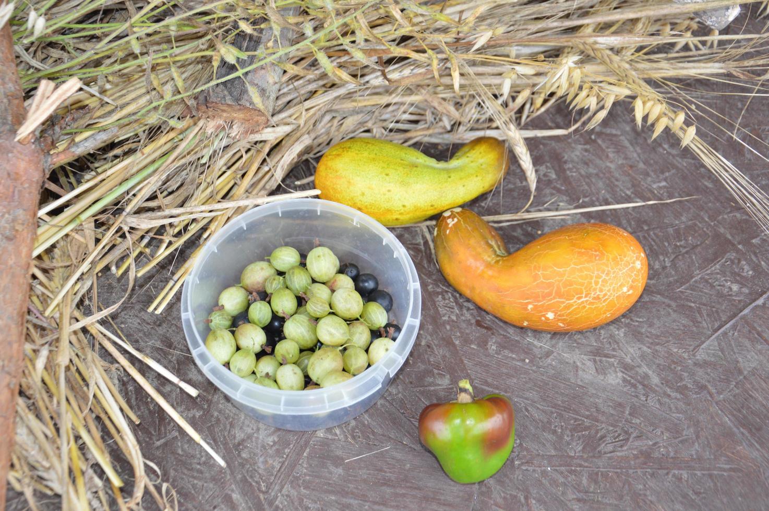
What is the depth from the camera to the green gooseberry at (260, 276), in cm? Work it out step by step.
Edge pixels: (268, 262), (246, 290)
Actual span across the view: about 2.0 cm
Span in pixels = sqrt((268 - 246)^2 + (290 - 262)^2) = 36 px
Focal length: about 800 px
Depth = focal length * actual span / span in pixels = 800 * 2.0 / 36 = 44.4 cm
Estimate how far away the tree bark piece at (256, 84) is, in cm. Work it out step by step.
Edge pixels: (269, 25), (235, 138)
Actual span across the view: about 6.5 cm
Span in pixels = sqrt((269 - 235)^2 + (138 - 25)^2) = 118 px
Depth = focal length * actual span / span in pixels = 800 * 6.5 / 118 = 44.1 cm
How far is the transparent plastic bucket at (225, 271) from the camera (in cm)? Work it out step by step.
Edge pixels: (181, 315), (421, 315)
Actual span across the view: about 13.1 cm
Span in pixels = 421 - 181 = 240 px
Depth = focal length * actual span / span in pixels = 800 * 13.1 / 240 = 43.7 cm
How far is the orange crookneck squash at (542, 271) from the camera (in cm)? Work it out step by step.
Edge pixels: (434, 254), (648, 276)
Actual span across the view: about 11.5 cm
Span in pixels = sqrt((648 - 434)^2 + (276 - 254)^2) = 215 px
Depth = focal length * actual span / span in pixels = 800 * 11.5 / 215 = 42.8 cm
